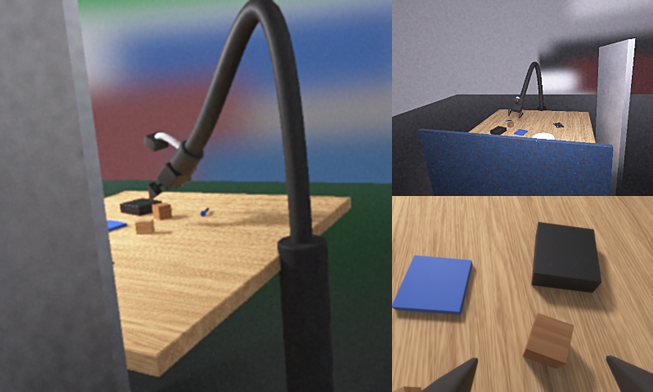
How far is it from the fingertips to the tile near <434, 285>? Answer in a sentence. It's 148 millimeters.
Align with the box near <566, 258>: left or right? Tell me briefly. The box near <566, 258>? right.
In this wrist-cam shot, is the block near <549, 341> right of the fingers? yes
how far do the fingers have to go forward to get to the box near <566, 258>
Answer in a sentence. It's 117 millimeters.
